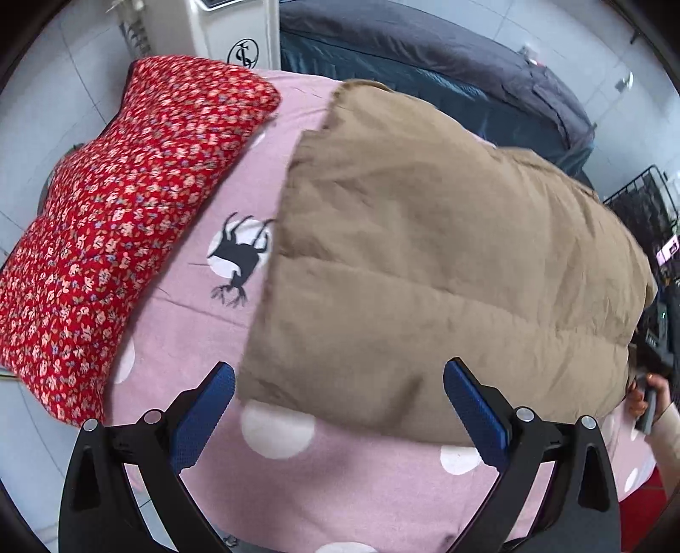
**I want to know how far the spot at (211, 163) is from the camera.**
24.3cm.

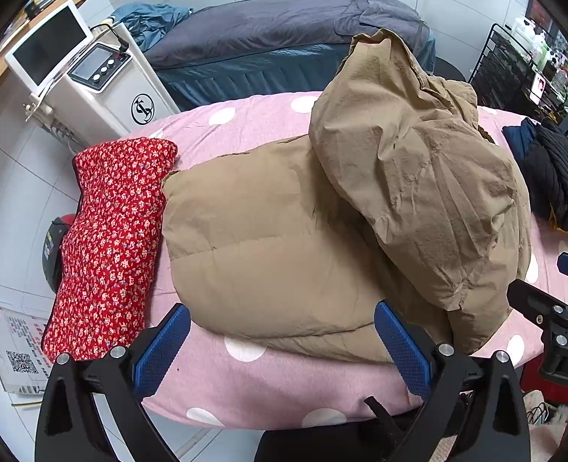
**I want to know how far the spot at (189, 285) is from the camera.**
26.2cm.

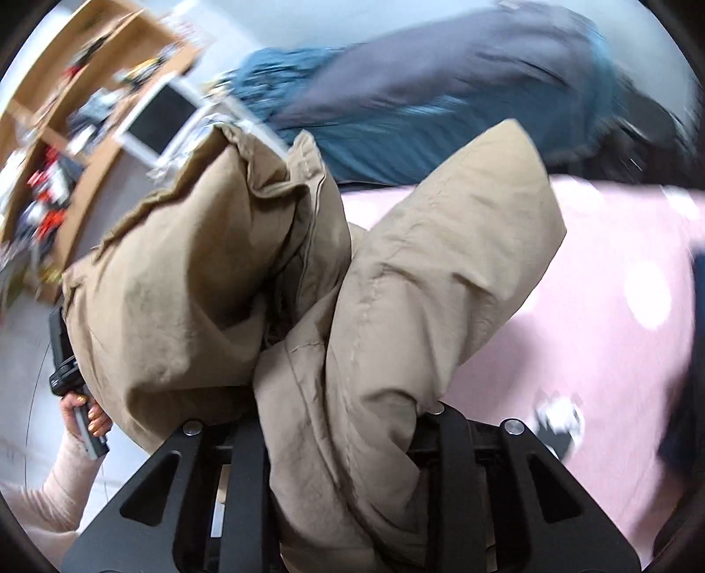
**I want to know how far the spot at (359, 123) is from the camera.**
100.4cm.

